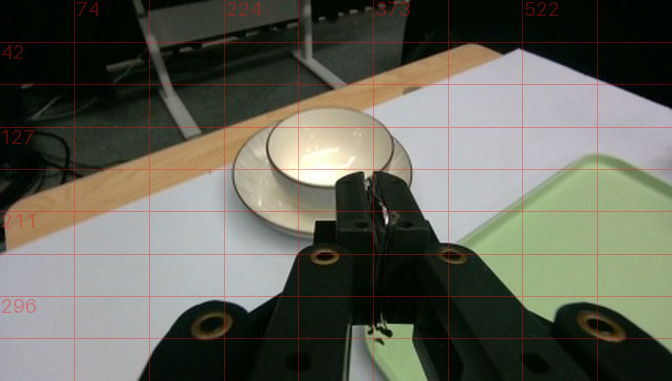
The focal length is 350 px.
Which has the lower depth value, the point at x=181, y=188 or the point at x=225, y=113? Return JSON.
{"answer": "point at x=181, y=188"}
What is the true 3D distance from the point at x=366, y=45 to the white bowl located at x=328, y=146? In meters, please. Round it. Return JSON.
{"answer_m": 1.92}
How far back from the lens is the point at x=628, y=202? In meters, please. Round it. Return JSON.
{"answer_m": 0.37}
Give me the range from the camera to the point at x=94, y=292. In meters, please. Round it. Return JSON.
{"answer_m": 0.28}
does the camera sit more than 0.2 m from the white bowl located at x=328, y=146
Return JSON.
{"answer": true}
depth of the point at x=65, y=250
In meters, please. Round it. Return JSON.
{"answer_m": 0.31}
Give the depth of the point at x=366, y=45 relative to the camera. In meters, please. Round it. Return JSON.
{"answer_m": 2.08}
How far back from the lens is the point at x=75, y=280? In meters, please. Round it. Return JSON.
{"answer_m": 0.29}
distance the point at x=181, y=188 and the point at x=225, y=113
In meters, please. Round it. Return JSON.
{"answer_m": 1.30}
